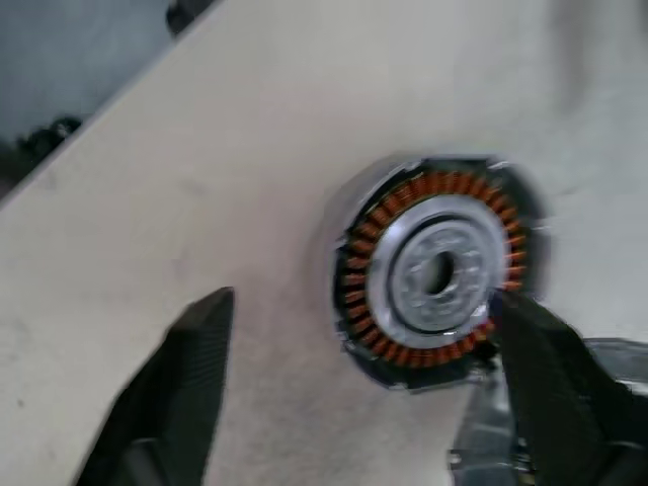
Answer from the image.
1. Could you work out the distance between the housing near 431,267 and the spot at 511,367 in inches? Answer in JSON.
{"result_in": 2.5}
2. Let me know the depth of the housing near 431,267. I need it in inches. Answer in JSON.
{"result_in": 5.9}
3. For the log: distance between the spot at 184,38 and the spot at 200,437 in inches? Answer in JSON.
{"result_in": 4.6}
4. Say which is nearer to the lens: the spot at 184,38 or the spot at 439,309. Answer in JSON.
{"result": "spot at 184,38"}
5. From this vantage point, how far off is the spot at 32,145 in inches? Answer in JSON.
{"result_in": 4.8}
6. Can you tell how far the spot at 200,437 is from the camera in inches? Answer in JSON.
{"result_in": 3.0}
